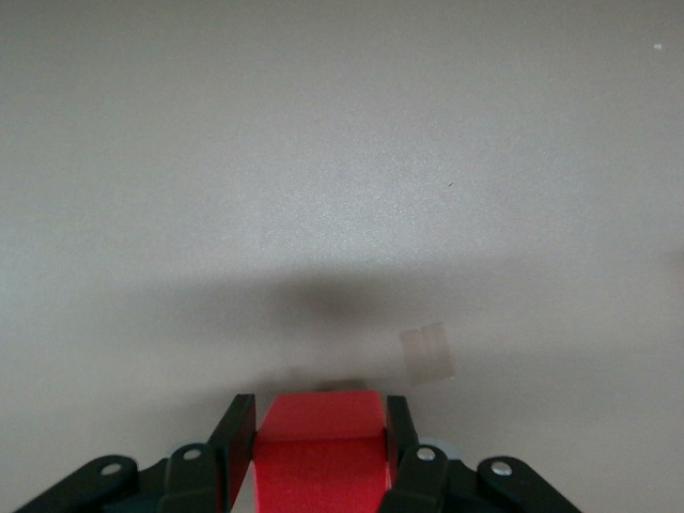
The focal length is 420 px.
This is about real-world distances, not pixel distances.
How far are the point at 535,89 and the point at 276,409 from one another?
20.0 cm

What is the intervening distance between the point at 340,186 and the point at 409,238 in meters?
0.044

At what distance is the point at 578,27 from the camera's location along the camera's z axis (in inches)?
8.26

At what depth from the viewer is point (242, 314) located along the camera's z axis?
0.682 feet

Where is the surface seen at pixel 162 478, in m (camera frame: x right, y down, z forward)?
(-0.049, 0.059, 0.111)

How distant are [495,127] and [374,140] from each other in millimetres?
62

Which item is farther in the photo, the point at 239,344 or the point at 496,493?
the point at 239,344

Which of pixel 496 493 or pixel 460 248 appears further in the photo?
pixel 460 248

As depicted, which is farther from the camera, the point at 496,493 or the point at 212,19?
the point at 212,19

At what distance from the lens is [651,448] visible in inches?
8.39

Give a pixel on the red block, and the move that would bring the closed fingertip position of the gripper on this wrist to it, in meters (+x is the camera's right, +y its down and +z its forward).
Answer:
(321, 454), offset (0.002, 0.008, -0.015)

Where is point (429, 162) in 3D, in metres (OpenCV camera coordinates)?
(0.042, -0.050, 0.209)

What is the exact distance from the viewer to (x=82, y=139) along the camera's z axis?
0.205 metres

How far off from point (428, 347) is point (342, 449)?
3.07 inches

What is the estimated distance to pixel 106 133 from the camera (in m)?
0.205

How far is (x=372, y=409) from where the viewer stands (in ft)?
0.570

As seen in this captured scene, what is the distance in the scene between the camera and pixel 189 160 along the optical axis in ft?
0.677

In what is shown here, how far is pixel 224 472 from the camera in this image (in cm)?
12.0
